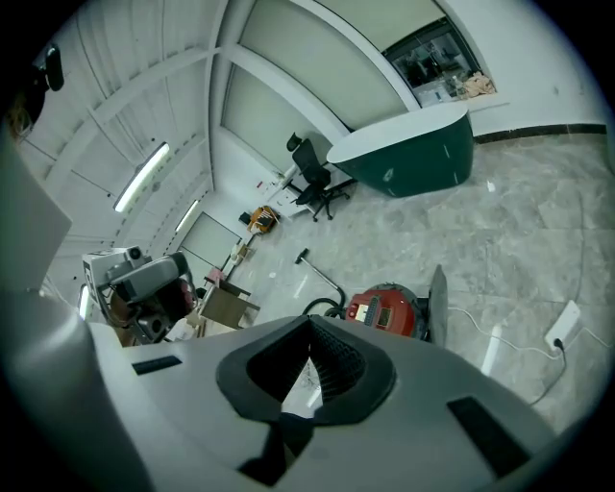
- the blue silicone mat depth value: Can't see any blue silicone mat
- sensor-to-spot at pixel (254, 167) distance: 2.9 m
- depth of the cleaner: 0.4 m
